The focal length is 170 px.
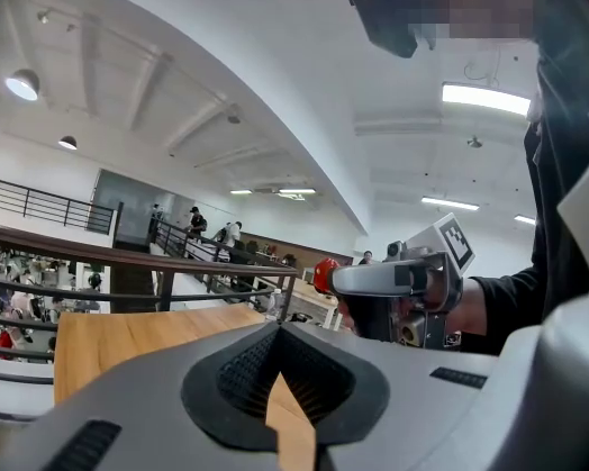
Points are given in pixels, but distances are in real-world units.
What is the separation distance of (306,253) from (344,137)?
3602 millimetres

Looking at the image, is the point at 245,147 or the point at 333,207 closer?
the point at 245,147

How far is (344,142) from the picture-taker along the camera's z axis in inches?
81.10

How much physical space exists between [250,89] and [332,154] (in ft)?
3.904

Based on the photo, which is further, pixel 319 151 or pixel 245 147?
pixel 245 147

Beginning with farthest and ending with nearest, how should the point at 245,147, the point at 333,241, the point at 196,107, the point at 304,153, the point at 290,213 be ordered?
1. the point at 290,213
2. the point at 333,241
3. the point at 245,147
4. the point at 196,107
5. the point at 304,153

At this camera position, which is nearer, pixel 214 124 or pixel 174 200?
pixel 214 124

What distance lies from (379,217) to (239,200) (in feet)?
17.136

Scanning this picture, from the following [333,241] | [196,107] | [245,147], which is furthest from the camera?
[333,241]

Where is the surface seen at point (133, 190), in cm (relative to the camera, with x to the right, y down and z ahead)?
(-491.7, -143.8, 389.9)

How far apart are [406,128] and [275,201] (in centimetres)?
455.1

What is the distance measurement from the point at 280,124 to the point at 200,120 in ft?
9.933

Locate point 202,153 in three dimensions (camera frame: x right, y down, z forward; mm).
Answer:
(-2604, -2399, 4267)

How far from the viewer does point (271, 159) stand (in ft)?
13.068

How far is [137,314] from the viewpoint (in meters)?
0.509

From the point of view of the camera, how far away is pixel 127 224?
3913mm

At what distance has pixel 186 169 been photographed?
15.920 feet

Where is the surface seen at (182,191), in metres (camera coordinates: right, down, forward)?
(-3.675, -1.485, 4.905)

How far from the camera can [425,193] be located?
11.025ft

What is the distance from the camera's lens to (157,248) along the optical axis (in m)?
3.878

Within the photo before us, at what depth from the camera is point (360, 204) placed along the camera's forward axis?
117.71 inches

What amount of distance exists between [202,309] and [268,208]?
5.443 m

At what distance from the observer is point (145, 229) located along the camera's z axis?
14.544 feet
